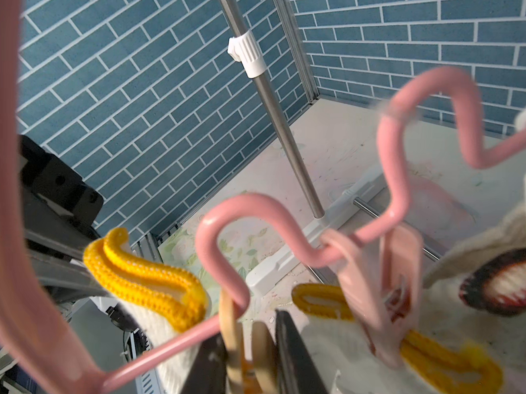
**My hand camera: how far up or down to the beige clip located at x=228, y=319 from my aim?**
Up: 16 mm.

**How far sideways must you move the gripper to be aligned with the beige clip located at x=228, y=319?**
Left: 5 mm.

